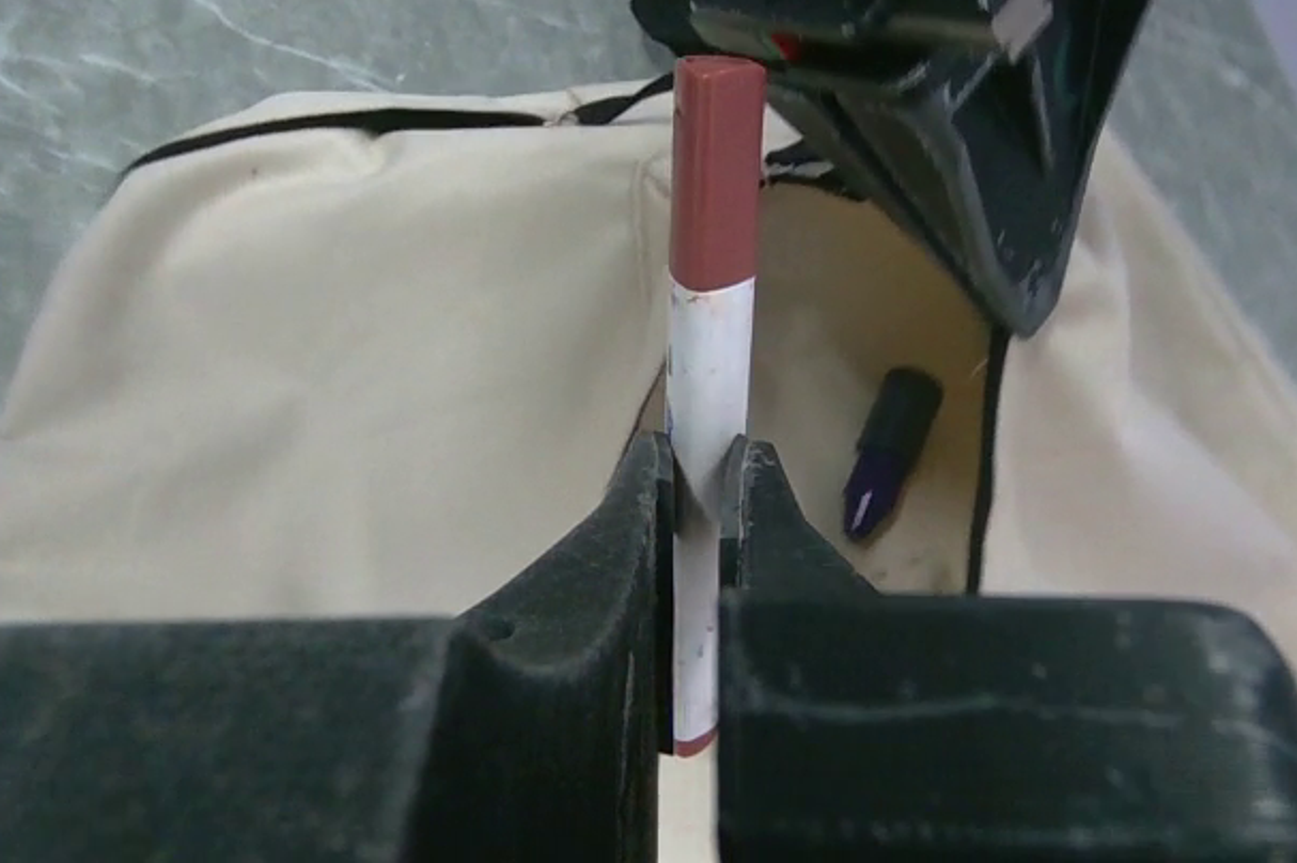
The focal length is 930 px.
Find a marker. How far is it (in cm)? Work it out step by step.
Position in the image: (909, 394)
Endpoints: (852, 536), (920, 370)
Size in pixels = √((920 − 852)² + (536 − 370)²) = 179 px
Actual size ≈ 5.9 cm
Depth = focal length × actual size / size in pixels = 930 × 5.9 / 179 = 30.7 cm
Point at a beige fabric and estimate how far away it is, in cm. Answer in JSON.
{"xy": [342, 359], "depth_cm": 25.4}
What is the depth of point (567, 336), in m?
0.27
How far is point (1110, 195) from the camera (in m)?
0.35
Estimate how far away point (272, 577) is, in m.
0.23
